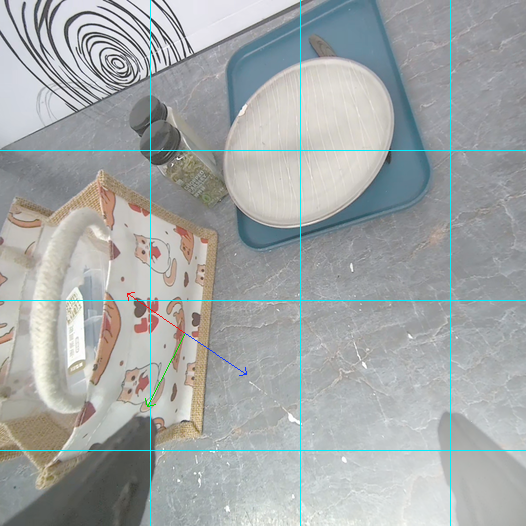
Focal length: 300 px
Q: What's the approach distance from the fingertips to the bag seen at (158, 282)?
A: Approximately 172 millimeters
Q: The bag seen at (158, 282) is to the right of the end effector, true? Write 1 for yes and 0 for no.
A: 0
